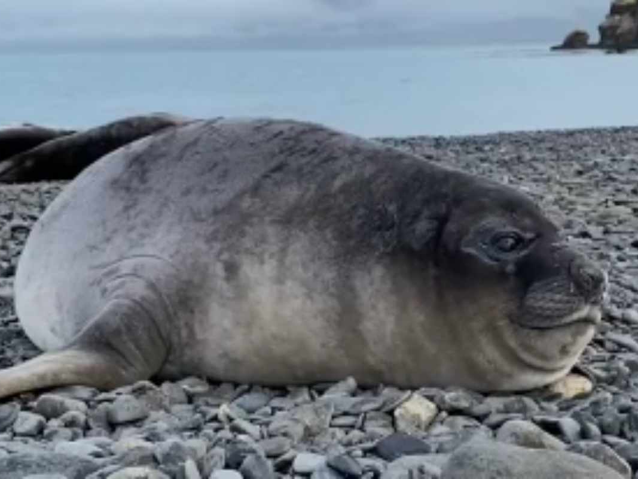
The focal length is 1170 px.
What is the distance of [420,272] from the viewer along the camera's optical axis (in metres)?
2.93

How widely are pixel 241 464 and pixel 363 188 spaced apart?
1129 millimetres

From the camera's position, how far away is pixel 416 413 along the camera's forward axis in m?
2.71

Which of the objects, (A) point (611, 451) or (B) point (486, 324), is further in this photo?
(B) point (486, 324)

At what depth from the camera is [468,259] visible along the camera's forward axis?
2892 millimetres

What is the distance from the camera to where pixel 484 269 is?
2.88 metres

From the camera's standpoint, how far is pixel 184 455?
2202 mm

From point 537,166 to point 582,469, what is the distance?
8.33m

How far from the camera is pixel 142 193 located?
11.7 ft

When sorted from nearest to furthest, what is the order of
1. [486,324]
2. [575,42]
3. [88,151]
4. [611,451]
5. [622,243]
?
[611,451], [486,324], [622,243], [88,151], [575,42]

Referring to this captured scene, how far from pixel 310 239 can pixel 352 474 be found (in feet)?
3.44

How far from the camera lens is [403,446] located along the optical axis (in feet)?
7.75

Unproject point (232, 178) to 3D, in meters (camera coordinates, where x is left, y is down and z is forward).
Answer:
(0.25, -0.18, 3.41)

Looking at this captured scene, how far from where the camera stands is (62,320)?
11.7 ft

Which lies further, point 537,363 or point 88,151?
point 88,151

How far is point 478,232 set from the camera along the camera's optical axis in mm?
2927

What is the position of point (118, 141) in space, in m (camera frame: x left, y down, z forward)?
(1.31, -0.64, 7.62)

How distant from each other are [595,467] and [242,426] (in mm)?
849

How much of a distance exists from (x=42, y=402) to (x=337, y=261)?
0.83 m

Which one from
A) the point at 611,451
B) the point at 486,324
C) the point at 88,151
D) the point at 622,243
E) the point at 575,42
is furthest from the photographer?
the point at 575,42

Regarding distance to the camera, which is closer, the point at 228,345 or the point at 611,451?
the point at 611,451

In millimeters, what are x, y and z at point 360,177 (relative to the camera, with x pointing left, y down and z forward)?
(-116, -171, 3222)

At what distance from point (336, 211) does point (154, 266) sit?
56cm
